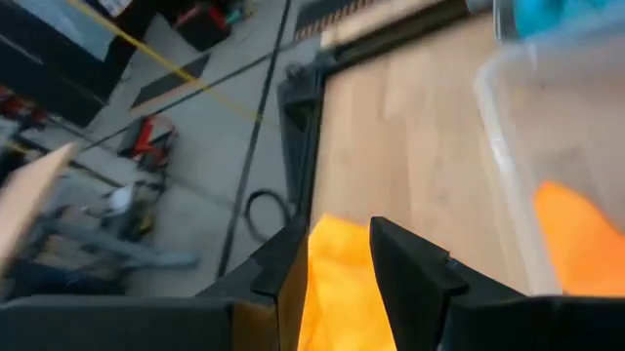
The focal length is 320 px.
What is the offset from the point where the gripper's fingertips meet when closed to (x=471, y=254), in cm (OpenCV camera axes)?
(16.3, 6.6, 24.0)

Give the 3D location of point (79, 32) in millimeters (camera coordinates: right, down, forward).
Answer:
(-3586, -2229, 4766)

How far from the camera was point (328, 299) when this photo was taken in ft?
1.26

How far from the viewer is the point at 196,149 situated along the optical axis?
9.169 feet

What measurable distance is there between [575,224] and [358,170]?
275mm

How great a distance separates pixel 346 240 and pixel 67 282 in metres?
2.47

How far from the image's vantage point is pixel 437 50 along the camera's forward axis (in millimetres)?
531

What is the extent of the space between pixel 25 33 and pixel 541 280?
6063 millimetres

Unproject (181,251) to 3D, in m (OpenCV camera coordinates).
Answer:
(-0.991, 0.535, 2.332)

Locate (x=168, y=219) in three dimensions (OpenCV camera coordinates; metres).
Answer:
(-1.223, 0.342, 2.628)

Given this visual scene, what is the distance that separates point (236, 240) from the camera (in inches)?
81.35

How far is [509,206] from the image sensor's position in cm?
35.4

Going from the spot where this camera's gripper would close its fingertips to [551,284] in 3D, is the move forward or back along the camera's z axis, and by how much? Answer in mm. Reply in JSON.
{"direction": "forward", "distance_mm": 176}

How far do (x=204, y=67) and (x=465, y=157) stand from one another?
3.75 meters

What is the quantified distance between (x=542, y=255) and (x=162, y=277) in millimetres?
2475

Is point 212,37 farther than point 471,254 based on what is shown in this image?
Yes

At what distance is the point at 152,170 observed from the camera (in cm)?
297.3

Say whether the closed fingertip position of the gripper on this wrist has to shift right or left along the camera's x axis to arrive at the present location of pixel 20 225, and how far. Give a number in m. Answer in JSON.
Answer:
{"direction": "left", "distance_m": 1.289}

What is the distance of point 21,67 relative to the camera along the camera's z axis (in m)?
4.17

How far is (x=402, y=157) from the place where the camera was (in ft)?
1.52

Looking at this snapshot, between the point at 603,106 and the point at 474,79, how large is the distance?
15.7 centimetres

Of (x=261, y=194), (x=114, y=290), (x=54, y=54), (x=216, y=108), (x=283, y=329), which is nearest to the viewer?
(x=283, y=329)

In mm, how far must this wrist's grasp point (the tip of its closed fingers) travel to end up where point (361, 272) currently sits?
288

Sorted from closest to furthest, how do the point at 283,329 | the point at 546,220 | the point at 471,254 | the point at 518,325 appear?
1. the point at 518,325
2. the point at 283,329
3. the point at 546,220
4. the point at 471,254

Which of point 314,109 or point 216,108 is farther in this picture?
point 216,108

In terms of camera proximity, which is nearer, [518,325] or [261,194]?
[518,325]

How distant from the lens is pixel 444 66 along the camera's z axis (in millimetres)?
504
